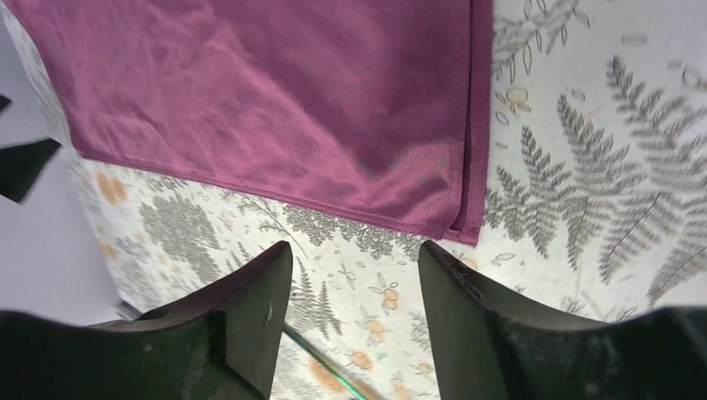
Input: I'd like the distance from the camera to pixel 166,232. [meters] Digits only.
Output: 0.400
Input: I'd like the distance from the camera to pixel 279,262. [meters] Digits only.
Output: 0.125
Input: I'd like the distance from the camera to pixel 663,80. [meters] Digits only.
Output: 0.121
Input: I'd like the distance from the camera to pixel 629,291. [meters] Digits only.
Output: 0.152
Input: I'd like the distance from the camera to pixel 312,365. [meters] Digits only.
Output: 0.328
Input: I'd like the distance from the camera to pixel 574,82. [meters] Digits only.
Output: 0.135
